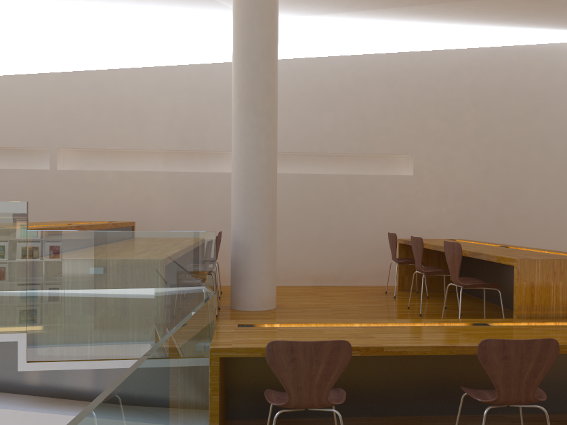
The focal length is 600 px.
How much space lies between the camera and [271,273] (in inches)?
218

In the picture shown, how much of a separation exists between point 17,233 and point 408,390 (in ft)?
8.31

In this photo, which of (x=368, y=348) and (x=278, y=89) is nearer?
(x=368, y=348)

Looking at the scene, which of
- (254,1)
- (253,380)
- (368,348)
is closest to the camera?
(368,348)

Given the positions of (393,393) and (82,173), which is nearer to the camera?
(393,393)

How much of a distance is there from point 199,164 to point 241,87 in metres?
2.22

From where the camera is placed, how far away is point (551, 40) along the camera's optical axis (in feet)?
25.2

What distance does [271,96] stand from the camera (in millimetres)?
5527

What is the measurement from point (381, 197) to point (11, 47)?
4.82 m

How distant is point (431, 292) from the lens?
6.86 m

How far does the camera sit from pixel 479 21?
7.20 m

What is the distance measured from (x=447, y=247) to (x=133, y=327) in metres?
2.34

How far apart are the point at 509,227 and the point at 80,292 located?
18.6ft

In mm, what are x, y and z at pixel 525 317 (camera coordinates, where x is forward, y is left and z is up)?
(3799, -1555, -673)

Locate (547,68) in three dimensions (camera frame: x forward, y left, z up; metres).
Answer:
(7.55, -3.35, 1.83)

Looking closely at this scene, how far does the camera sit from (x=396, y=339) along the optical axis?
312cm

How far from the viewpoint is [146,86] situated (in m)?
7.30

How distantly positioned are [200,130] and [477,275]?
364 centimetres

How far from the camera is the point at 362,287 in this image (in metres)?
7.20

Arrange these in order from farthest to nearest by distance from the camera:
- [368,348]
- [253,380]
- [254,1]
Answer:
[254,1], [253,380], [368,348]

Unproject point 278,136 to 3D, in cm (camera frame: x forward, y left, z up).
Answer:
(738, 6, 93)

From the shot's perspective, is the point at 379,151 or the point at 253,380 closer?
the point at 253,380

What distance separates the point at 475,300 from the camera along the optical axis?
243 inches
